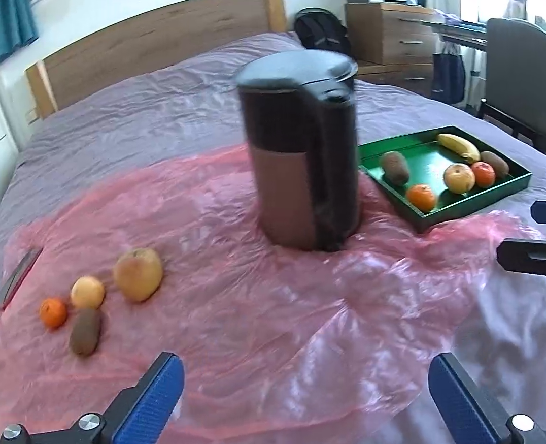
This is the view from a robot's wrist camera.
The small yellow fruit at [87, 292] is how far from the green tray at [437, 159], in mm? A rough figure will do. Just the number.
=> 626
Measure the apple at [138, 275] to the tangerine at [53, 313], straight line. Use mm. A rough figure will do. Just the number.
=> 164
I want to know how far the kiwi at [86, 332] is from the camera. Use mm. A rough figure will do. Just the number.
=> 335
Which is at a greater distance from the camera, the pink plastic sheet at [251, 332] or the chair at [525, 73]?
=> chair
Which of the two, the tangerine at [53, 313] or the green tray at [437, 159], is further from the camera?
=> green tray
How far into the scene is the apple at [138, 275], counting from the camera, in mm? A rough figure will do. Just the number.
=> 371
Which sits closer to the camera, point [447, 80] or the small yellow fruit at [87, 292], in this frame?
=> small yellow fruit at [87, 292]
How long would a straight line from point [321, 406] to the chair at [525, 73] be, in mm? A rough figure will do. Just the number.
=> 1357
